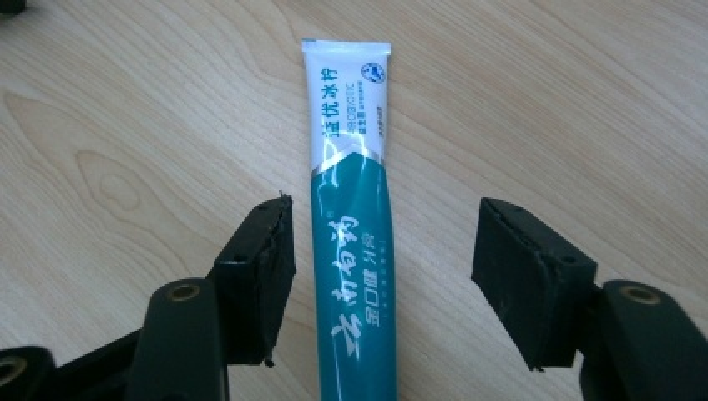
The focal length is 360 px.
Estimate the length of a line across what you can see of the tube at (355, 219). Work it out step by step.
Physical size ≈ 3.3 cm
Opposite edges: (313, 221), (390, 219)
Size in the image = √((390 − 313)² + (221 − 219)²) = 77 px
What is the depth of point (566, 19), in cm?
19.9
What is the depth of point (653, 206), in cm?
17.3
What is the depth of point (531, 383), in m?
0.15
